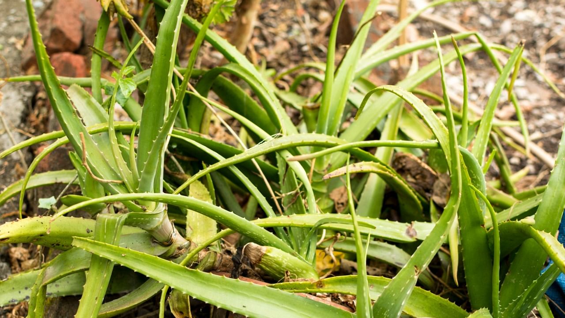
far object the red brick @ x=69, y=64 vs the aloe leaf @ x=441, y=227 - The red brick
